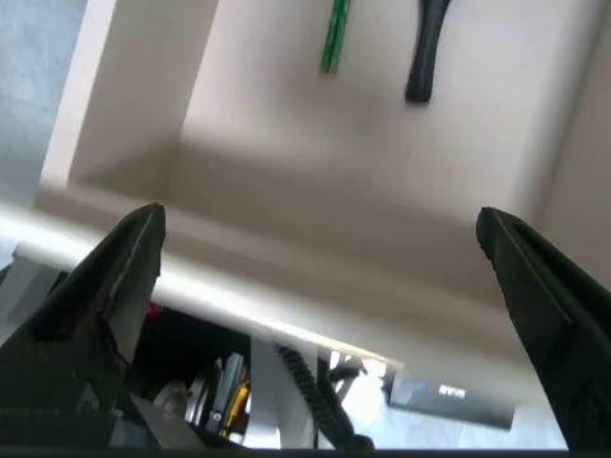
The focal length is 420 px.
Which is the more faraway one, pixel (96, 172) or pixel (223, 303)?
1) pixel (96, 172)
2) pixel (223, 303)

1) pixel (96, 172)

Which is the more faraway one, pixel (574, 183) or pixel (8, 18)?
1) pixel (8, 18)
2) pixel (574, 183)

1) pixel (8, 18)

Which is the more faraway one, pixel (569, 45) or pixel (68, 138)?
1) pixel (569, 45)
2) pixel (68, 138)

1) pixel (569, 45)

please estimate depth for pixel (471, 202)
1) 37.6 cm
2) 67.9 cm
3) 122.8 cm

1) 37.6 cm

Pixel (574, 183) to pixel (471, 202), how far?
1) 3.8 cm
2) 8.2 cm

2) 8.2 cm

